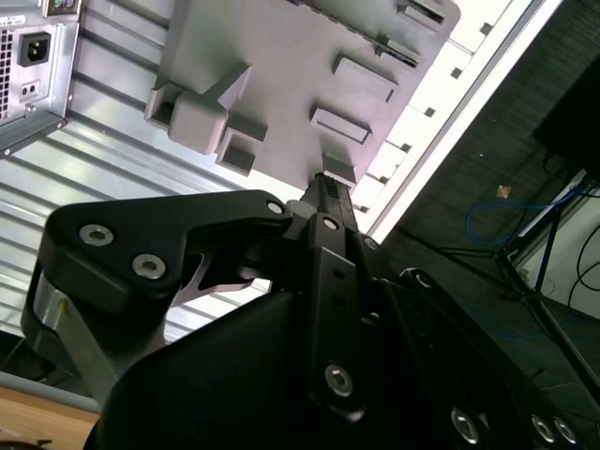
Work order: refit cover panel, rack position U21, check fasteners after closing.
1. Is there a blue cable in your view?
Yes
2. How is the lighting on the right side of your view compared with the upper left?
Darker
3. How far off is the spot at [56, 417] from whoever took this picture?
843 millimeters
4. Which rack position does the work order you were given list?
U21
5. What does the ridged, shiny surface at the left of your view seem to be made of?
Metal
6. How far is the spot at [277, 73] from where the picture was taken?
328 millimeters
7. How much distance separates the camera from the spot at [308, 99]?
339 millimeters
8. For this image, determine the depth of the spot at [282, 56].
321 millimeters
